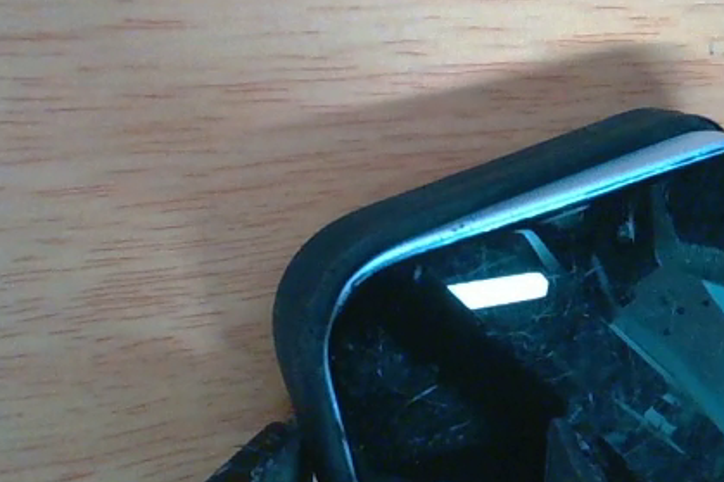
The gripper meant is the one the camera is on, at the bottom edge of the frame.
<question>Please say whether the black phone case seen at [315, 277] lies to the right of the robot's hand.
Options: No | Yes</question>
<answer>No</answer>
